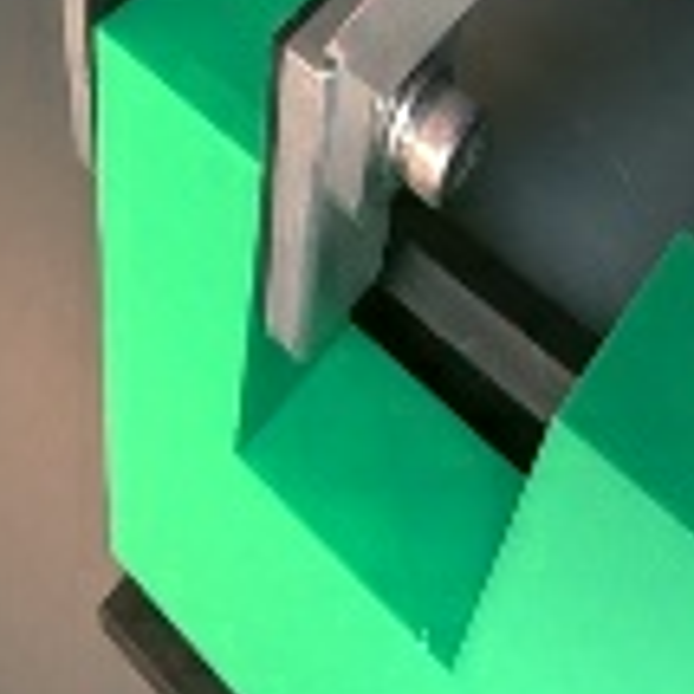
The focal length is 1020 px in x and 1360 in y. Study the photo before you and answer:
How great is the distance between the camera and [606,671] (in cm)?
12.3

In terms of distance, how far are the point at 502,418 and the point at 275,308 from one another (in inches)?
3.20

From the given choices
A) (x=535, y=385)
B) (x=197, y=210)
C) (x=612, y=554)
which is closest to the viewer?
(x=612, y=554)

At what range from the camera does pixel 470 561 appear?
15.4 cm

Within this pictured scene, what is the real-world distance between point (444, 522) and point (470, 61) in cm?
8.2

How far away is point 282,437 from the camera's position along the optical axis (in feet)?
0.524

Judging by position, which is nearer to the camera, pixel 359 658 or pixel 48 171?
pixel 359 658

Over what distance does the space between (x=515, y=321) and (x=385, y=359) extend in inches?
0.84

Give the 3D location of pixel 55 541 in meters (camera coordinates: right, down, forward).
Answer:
(-0.075, 0.038, 0.253)

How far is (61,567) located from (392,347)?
10.1cm

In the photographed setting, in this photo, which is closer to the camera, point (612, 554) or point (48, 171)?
point (612, 554)

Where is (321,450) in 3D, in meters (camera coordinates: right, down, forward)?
(-0.004, 0.012, 0.160)

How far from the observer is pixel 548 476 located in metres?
0.116

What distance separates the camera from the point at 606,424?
11.3 centimetres

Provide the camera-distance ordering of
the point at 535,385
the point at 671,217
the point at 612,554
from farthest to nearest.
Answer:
the point at 671,217, the point at 535,385, the point at 612,554

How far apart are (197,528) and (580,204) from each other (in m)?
0.086

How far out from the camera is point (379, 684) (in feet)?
0.517

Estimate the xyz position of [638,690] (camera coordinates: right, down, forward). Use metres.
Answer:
(0.032, 0.029, 0.120)

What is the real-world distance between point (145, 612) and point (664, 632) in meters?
0.117

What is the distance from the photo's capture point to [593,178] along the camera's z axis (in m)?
0.201

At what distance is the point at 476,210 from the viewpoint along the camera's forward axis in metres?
0.210

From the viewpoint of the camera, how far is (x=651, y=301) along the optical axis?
0.123 m

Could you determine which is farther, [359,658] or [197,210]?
[359,658]
